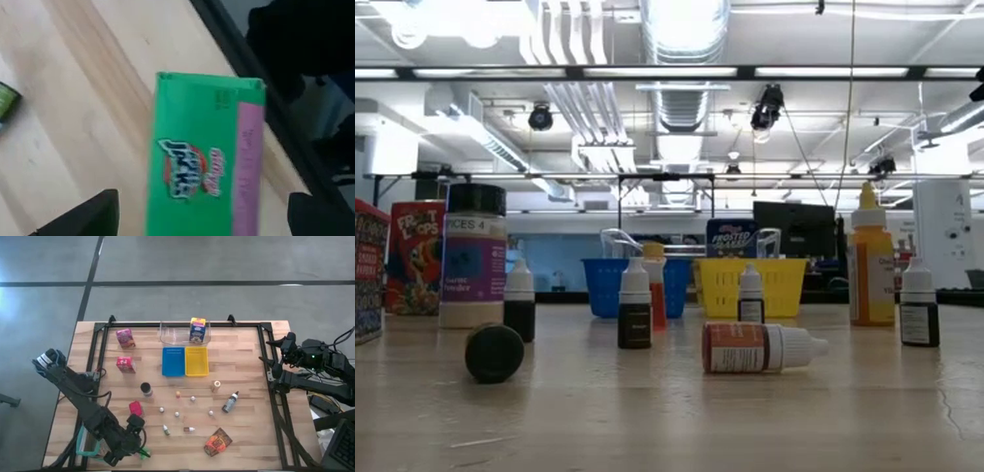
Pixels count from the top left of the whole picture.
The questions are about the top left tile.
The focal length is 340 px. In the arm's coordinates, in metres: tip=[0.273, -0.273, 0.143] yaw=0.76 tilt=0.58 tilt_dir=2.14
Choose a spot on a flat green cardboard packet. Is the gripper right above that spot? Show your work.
Flat green cardboard packet: at (205, 175)
Spot straight below the gripper: (201, 205)
Offset right in the image ≈ 0.001 m
Offset up in the image ≈ 0.010 m
Image right, in the arm's axes = (cos(yaw), sin(yaw)) = (cos(0.76), sin(0.76)) = (0.725, 0.689)
Image up, in the arm's axes = (-sin(yaw), cos(yaw)) = (-0.689, 0.725)
Move = offset right × image right + offset up × image up = 0.001 × (0.725, 0.689) + 0.010 × (-0.689, 0.725) = (-0.006, 0.008) m
Target = tip + move = (0.273, -0.273) + (-0.006, 0.008) = (0.267, -0.265) m
Length of the move = √((-0.006)² + 0.008²) = 0.010 m
Lined up (within 0.02 m)? 0.010 < 0.02, so yes
